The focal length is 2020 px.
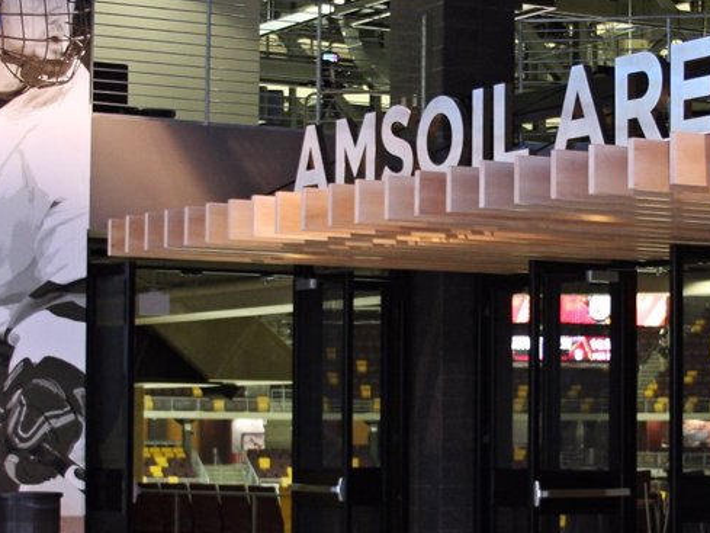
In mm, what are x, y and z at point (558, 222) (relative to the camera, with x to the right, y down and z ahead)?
(1190, -257, 11797)

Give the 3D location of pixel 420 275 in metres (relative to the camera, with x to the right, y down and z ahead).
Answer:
(0.51, 0.07, 15.75)

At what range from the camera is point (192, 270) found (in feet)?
51.3

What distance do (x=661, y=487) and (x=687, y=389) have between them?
7913mm

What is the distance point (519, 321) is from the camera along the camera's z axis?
15.3 metres

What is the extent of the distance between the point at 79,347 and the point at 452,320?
9.25 ft

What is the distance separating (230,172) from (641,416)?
3.75 meters

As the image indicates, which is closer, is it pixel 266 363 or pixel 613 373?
pixel 613 373

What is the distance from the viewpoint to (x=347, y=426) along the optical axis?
1537 cm

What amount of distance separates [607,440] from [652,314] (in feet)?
5.12

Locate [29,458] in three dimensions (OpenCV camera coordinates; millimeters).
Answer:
(-2350, 1393, 14866)

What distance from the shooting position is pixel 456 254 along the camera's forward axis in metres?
14.0

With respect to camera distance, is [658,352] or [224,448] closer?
[658,352]

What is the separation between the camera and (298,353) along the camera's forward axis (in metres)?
15.6

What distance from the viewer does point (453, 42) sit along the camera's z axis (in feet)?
51.8

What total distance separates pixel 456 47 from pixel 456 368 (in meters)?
2.51

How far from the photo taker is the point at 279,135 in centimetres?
1626

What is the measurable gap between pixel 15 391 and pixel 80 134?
6.46ft

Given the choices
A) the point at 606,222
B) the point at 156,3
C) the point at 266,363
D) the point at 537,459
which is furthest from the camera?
the point at 266,363

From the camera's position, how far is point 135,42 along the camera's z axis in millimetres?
18141

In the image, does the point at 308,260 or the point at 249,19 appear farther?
the point at 249,19

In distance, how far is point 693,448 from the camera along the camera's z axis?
12.9m

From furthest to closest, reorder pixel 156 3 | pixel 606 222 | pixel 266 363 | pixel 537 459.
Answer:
1. pixel 266 363
2. pixel 156 3
3. pixel 537 459
4. pixel 606 222
